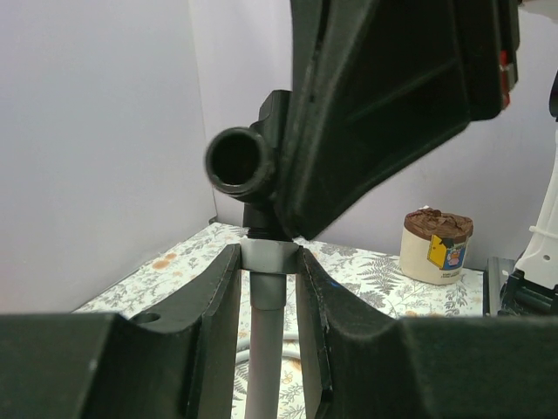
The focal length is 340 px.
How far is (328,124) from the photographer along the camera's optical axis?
100 mm

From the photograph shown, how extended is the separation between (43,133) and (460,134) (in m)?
0.80

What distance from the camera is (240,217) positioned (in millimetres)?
1040

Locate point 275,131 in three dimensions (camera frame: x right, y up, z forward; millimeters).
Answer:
(2, 33, 137)

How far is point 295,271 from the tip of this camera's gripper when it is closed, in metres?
0.04

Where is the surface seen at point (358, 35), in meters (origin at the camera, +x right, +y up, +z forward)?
(0.025, 0.050, 0.096)

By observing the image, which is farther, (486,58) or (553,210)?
(553,210)

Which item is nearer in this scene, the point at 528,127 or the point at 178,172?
the point at 528,127

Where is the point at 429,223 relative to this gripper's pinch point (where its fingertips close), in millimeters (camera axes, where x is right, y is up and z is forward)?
(304, -4, 506)

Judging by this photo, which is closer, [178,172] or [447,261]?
[447,261]

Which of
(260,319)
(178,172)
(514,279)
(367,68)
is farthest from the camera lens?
(178,172)

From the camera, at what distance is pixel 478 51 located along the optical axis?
114mm

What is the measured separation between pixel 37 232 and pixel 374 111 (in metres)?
0.70

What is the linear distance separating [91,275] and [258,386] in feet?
2.31

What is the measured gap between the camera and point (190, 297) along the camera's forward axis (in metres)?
0.09

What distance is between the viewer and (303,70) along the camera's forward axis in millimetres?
109

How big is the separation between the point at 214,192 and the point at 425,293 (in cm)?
66.0

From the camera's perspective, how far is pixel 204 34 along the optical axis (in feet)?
2.86

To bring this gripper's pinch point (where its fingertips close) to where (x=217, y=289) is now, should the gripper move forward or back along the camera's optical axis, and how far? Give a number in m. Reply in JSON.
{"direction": "back", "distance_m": 0.055}

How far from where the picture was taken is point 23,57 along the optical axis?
0.57 meters

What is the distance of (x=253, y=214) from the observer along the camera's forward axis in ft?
0.46

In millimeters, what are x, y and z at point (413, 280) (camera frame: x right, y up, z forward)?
(289, -139, 696)

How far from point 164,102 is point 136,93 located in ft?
0.28

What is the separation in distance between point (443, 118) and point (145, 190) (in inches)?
31.38

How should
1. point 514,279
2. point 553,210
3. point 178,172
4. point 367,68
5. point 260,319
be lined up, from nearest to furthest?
point 367,68 → point 260,319 → point 553,210 → point 514,279 → point 178,172

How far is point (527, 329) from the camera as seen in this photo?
33mm

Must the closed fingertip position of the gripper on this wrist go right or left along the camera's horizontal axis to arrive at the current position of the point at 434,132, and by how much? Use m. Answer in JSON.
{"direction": "right", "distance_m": 0.059}
